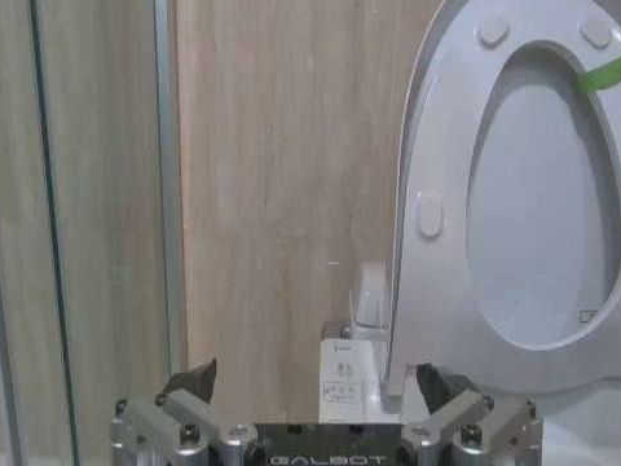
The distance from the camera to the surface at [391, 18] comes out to 32.9 in.
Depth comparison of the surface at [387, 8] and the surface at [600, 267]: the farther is the surface at [387, 8].
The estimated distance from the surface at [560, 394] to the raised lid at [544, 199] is 7.9 in.
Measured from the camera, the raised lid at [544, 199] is 23.8 in away.
